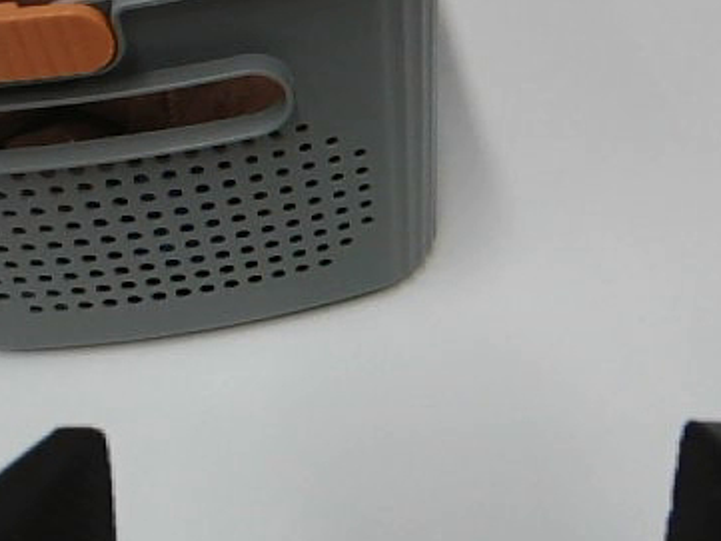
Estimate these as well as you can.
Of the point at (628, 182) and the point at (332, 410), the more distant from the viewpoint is the point at (628, 182).
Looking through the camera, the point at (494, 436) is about 41.1 centimeters away.
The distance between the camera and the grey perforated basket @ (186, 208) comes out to 38.5 centimeters.
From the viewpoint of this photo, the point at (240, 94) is 36.1 centimeters away.
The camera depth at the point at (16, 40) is 30.3 centimeters.
